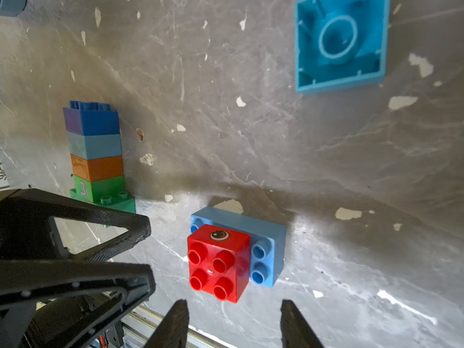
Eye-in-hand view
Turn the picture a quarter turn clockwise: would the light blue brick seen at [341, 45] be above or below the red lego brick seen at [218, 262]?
Below

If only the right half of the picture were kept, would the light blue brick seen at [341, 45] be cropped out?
No

